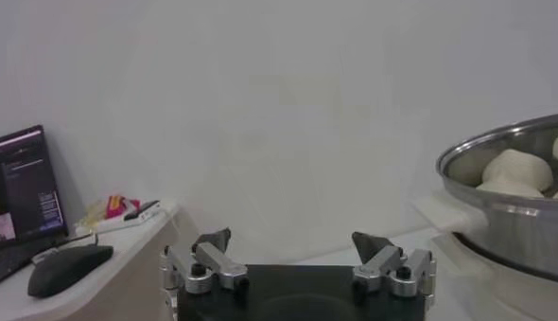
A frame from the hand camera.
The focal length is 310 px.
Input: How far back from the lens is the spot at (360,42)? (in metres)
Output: 0.596
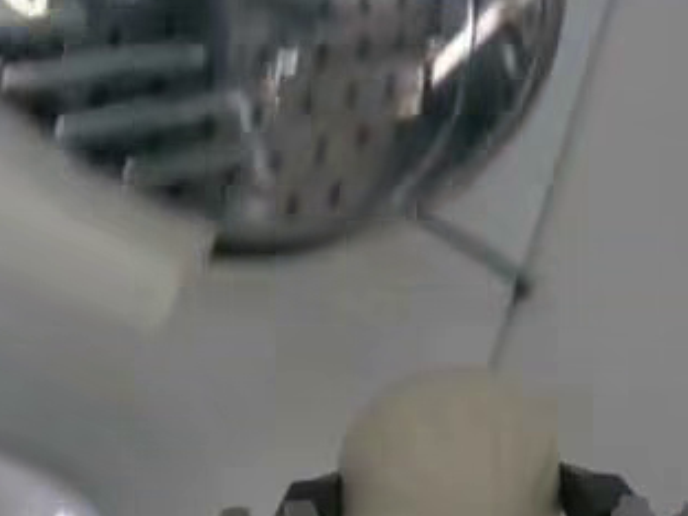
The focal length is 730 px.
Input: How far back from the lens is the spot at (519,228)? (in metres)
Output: 0.592
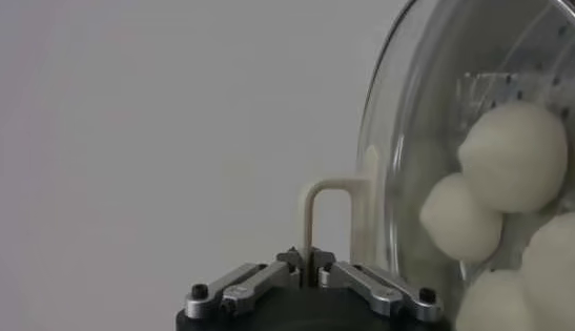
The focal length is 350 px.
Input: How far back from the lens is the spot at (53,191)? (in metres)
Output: 0.500
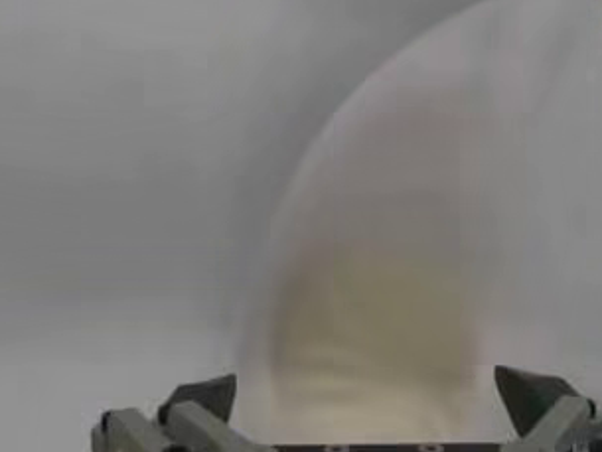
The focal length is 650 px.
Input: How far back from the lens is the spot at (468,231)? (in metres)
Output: 0.255
